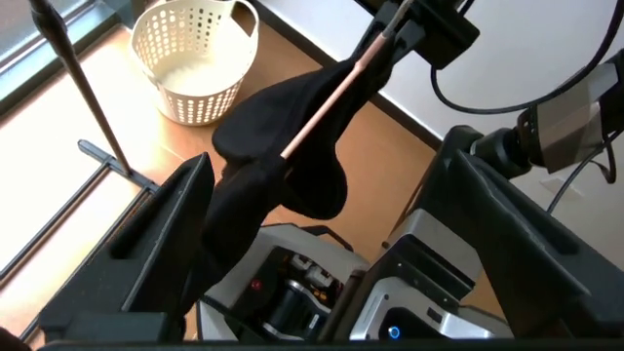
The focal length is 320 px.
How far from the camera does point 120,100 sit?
1.23 meters

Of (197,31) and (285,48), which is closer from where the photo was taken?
(197,31)

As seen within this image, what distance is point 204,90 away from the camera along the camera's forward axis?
1322 mm

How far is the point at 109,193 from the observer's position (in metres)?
1.11

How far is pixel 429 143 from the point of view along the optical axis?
68.01 inches

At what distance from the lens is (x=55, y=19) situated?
43.0cm

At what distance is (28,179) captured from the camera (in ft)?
3.44

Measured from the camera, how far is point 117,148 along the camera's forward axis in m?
0.90

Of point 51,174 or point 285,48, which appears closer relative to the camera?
point 51,174

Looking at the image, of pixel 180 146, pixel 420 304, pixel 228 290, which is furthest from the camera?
pixel 180 146

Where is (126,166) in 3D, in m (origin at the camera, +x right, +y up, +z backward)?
(-0.616, 0.034, -1.055)

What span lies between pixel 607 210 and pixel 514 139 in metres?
1.50

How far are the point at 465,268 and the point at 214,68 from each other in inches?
48.00

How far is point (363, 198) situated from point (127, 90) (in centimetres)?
111.1

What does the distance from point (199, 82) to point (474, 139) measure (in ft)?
3.67

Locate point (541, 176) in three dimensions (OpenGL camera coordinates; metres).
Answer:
(1.155, -0.004, -1.546)

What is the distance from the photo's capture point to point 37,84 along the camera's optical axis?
1.13 metres

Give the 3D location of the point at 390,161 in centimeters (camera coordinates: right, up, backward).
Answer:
(41.9, 7.7, -162.5)

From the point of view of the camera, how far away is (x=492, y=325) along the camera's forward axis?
1.515 feet

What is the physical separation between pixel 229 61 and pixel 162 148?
443mm

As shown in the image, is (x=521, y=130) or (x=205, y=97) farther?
(x=205, y=97)

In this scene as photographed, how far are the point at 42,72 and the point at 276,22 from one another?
956 millimetres

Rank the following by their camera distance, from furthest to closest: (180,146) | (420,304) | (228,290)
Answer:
(180,146)
(228,290)
(420,304)
